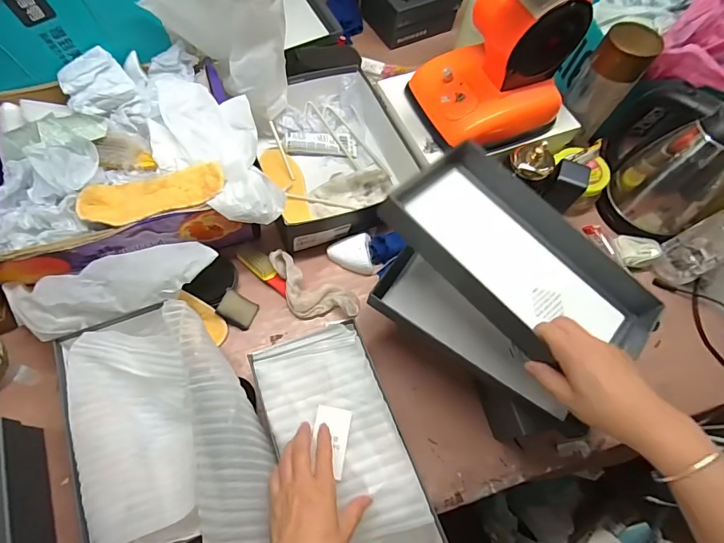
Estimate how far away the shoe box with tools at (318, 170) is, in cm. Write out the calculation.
Opposite edges: (352, 66), (352, 234)
True size: about 31.2 cm
Size in pixels = 234 - 66 = 168 px
Focal length: about 410 px
Distance = focal length * true size / size in pixels = 410 * 31.2 / 168 = 76.1 cm
